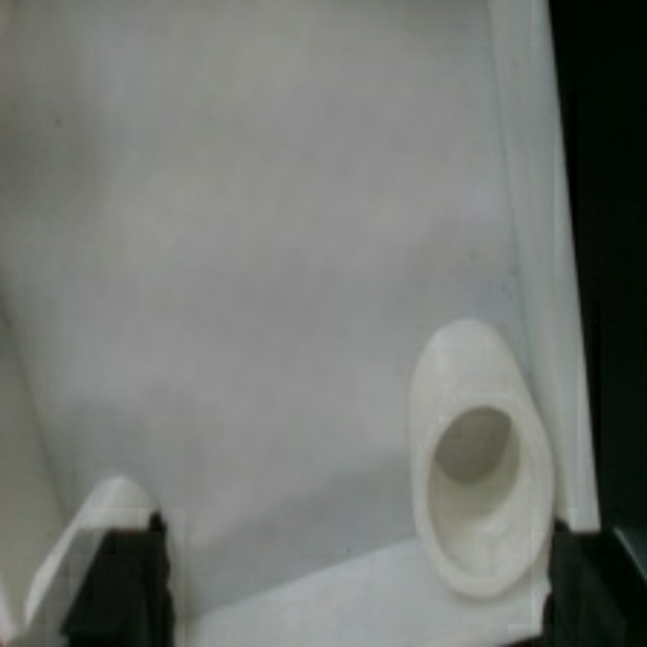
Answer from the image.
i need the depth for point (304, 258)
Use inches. The depth is 5 in.
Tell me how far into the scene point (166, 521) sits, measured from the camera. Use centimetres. About 15 cm from the camera.
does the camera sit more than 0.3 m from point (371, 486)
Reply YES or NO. NO.
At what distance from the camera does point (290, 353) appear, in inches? It's 5 in away.
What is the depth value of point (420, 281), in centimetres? 13 cm from the camera.
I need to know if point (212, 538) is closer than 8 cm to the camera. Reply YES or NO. NO.
